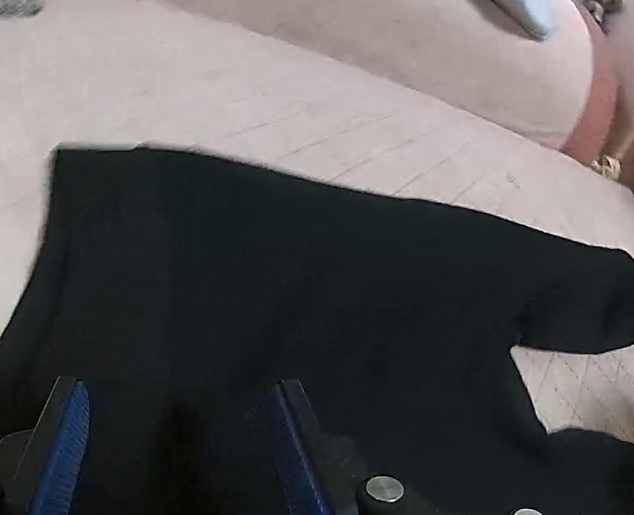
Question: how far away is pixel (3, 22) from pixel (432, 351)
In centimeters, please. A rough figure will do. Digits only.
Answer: 45

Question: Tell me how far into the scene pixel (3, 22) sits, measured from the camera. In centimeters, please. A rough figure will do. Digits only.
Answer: 37

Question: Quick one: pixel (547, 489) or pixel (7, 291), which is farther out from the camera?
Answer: pixel (547, 489)

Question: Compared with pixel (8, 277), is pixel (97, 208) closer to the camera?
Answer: No

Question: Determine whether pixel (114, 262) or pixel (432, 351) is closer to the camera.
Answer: pixel (114, 262)

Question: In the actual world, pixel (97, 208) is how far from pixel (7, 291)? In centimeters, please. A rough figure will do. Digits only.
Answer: 7

